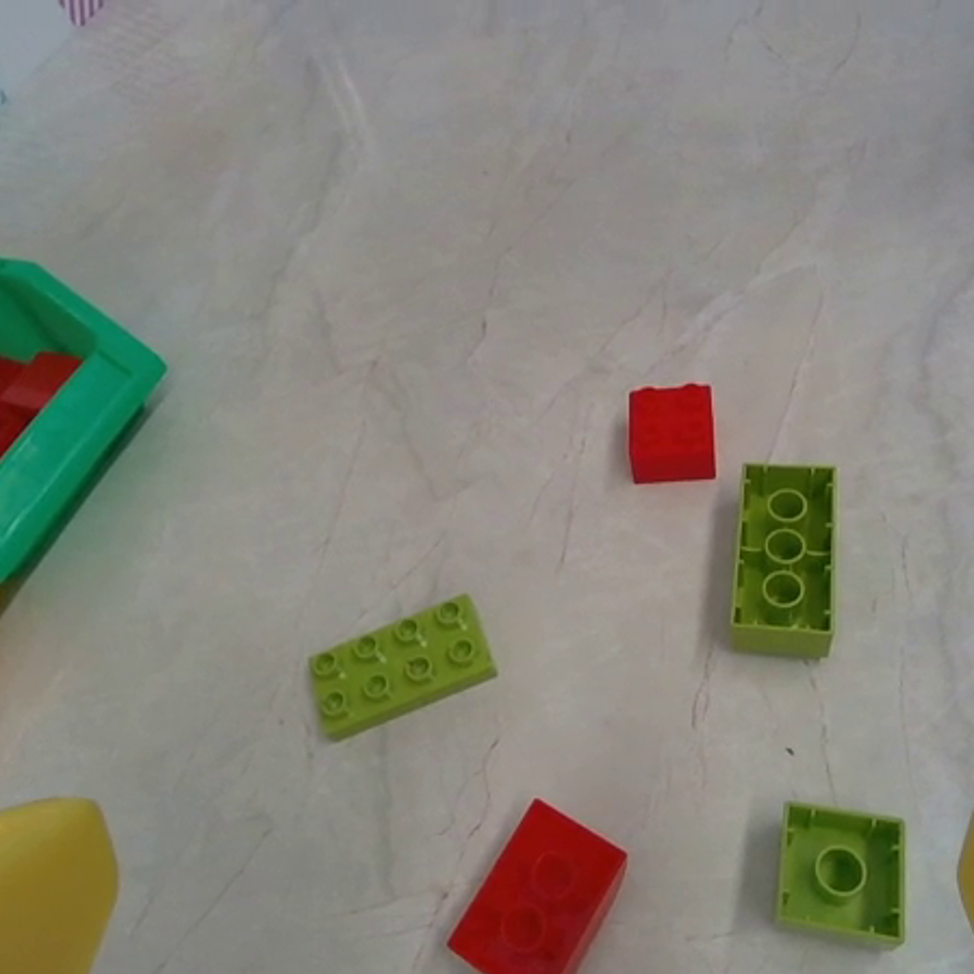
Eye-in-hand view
[request] After rotating the image a quarter turn to the right, would the oblong lime brick @ (786, 560) sit above or below the red brick @ (541, 907)? Return JSON.
[reply] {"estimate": "below"}
[request] Looking from the bottom of the picture upward, is the eight-stud lime brick @ (400, 664) seen later than the small red cube @ (673, 432)? Return JSON.
[reply] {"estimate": "no"}
[request] If every pixel's x is replaced by image width minus x, does the small red cube @ (673, 432) then sit to the left or right of the eight-stud lime brick @ (400, 664)? Return JSON.
[reply] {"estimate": "left"}
[request] After mirroring the image left-to-right, would the small lime square @ (842, 873) sit to the left or right of the eight-stud lime brick @ (400, 664)? Return JSON.
[reply] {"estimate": "left"}
[request] Sorting the small red cube @ (673, 432) and the small lime square @ (842, 873) by pixel x in descending order, which comes first, the small lime square @ (842, 873) or the small red cube @ (673, 432)? Return JSON.
[reply] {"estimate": "the small lime square"}
[request] Hit the oblong lime brick @ (786, 560) from its right side, as seen in the image: would it move toward the picture's middle? Return JSON.
[reply] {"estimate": "yes"}
